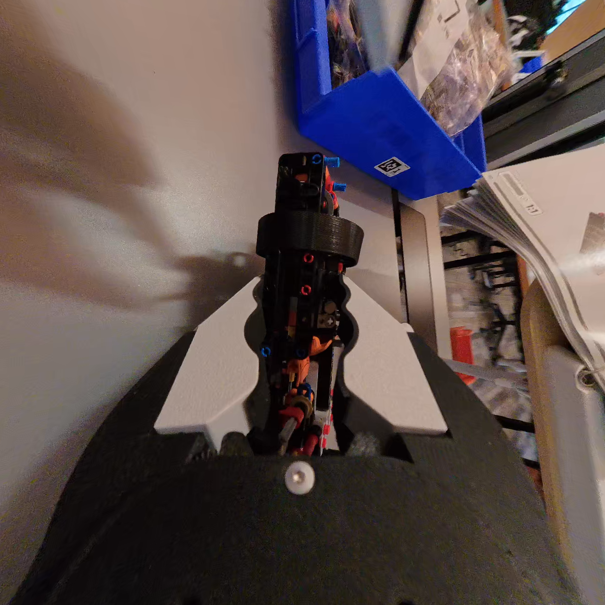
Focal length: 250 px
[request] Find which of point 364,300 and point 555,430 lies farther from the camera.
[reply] Point 555,430 is farther.
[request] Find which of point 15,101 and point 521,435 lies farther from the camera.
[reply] Point 521,435 is farther.
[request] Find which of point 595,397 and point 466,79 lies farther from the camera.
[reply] Point 466,79 is farther.
